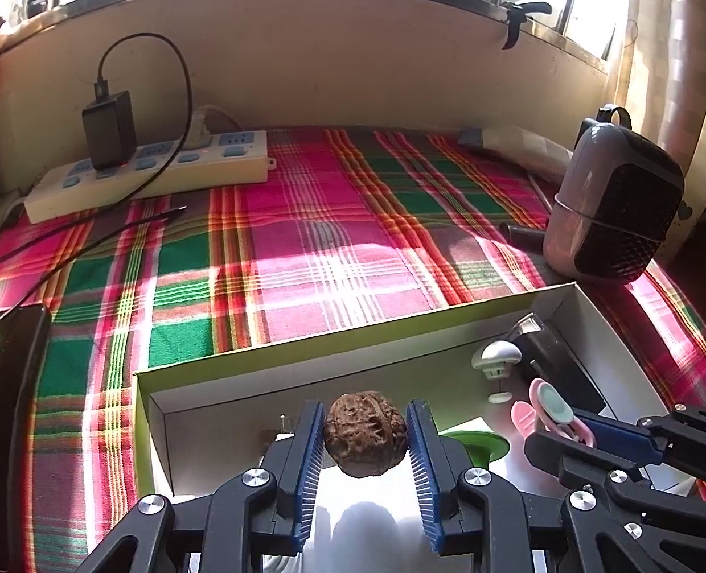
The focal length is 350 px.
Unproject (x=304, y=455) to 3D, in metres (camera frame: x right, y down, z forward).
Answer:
(-0.013, 0.045, 0.086)

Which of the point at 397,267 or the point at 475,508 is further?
the point at 397,267

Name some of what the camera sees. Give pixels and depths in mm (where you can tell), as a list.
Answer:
- white box (582, 298): 185 mm
- plaid cloth (307, 252): 231 mm
- walnut (363, 441): 101 mm
- white cable (283, 566)

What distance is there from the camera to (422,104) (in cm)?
43.0

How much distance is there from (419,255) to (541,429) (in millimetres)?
148

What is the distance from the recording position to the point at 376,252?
23.8cm

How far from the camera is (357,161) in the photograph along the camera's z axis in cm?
35.2

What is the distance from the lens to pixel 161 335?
17.0 cm

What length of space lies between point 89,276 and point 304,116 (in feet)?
1.040

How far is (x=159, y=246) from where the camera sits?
0.731 ft

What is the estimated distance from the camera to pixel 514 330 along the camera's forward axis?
0.563ft

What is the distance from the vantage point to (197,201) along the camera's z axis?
266 mm

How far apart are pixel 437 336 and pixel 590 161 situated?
0.553 feet

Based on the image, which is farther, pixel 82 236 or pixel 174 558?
pixel 82 236

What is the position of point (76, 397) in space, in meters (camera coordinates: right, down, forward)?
(-0.146, 0.053, 0.134)

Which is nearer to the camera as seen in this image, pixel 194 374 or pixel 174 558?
pixel 174 558

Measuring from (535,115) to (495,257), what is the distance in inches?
14.91

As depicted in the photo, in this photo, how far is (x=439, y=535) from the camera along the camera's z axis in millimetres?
60
